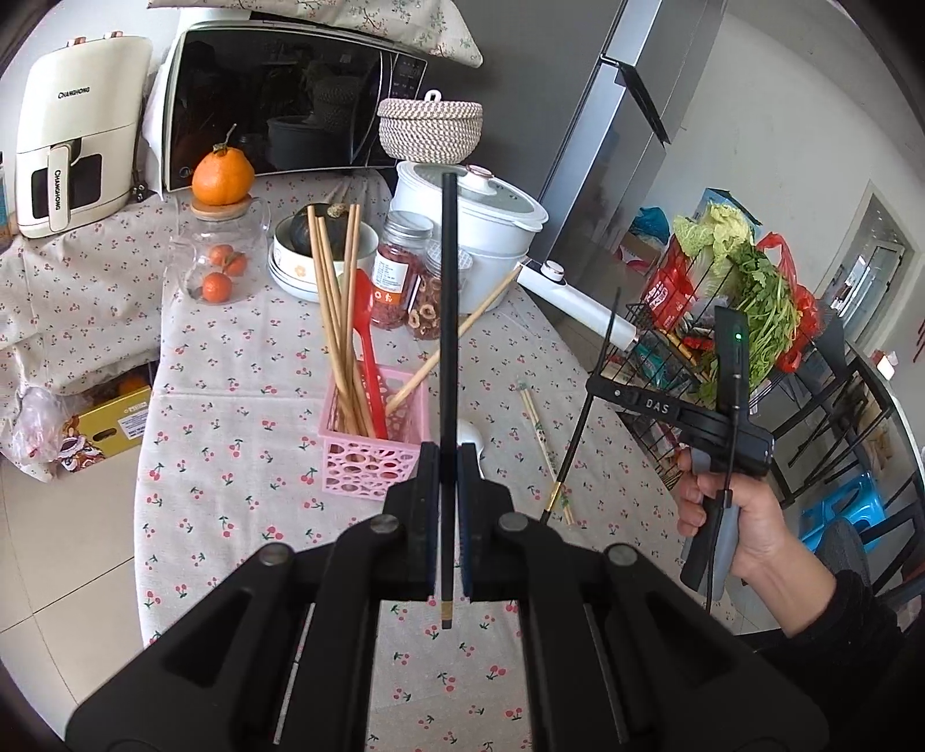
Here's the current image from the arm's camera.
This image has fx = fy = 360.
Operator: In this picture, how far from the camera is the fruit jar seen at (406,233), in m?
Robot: approximately 0.376 m
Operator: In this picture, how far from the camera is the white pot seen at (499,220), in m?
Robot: approximately 0.412 m
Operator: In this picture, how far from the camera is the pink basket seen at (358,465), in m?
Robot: approximately 0.252 m
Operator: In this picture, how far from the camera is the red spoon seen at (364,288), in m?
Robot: approximately 0.257 m
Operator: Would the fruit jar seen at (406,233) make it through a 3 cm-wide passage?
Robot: no
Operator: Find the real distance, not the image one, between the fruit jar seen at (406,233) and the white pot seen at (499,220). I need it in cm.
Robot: approximately 12.0 cm
